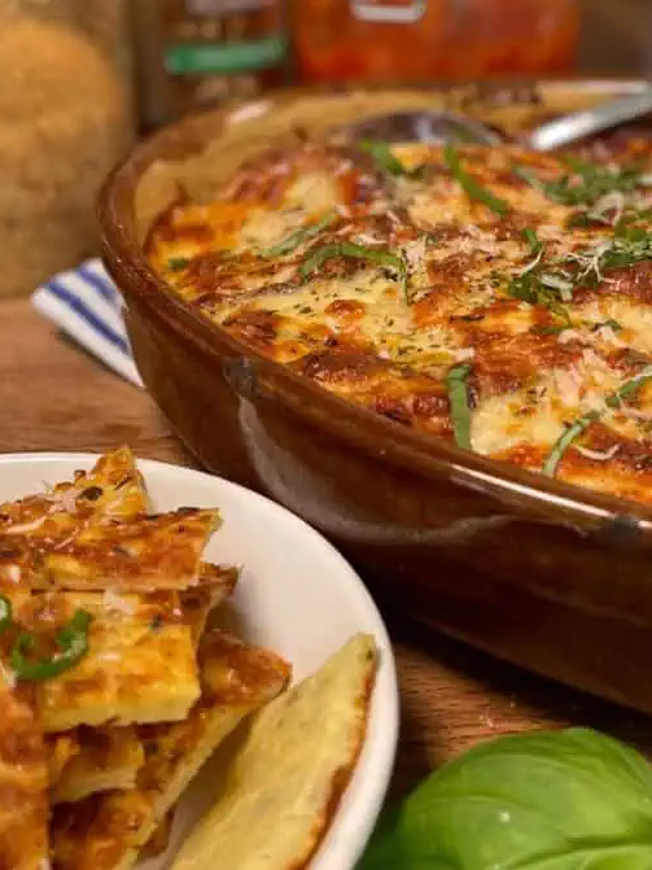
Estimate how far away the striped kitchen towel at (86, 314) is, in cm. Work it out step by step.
Opposite edges: (69, 269), (140, 387)
True size ≈ 4.6 cm
Size in the image = √((140 - 69)² + (387 - 269)²) = 138 px
Focal length ≈ 1860 px
Depth = focal length × true size / size in the image = 1860 × 4.6 / 138 = 62.0 cm
